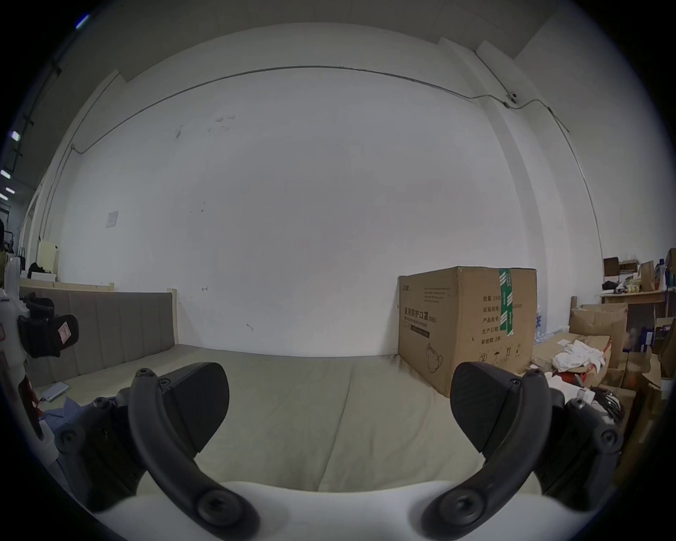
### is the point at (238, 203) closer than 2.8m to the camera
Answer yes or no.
yes

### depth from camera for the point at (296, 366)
0.94m

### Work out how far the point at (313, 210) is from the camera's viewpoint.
1.22m

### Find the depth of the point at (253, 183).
1.21m

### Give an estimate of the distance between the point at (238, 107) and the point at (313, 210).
1.34m

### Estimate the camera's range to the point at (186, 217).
1.16m

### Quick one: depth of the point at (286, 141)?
1.26m

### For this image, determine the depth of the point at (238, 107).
1.27m

